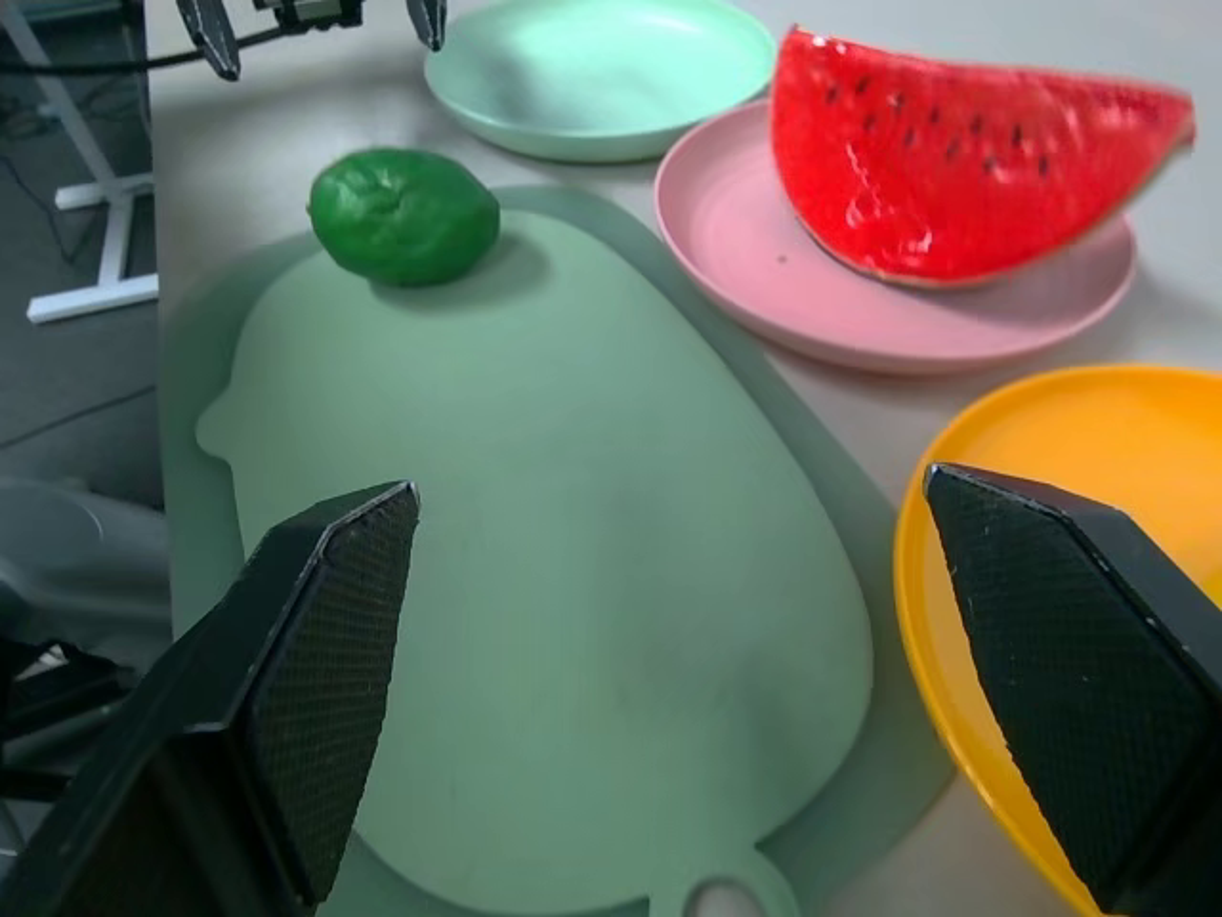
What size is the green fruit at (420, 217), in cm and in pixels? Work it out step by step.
True size ≈ 7.0 cm
Edge pixels: (312, 217), (499, 217)
Apparent size = 499 − 312 = 187 px
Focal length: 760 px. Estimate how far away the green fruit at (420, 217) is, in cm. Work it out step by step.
Distance from the camera = focal length × true size / apparent size = 760 × 7.0 / 187 = 28.4 cm
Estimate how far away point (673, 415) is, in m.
0.26
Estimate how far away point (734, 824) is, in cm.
17.7
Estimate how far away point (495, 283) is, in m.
0.31
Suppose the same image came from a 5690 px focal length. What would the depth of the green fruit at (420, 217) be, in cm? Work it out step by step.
Distance from the camera = focal length × true size / apparent size = 5690 × 7.0 / 187 = 213.0 cm
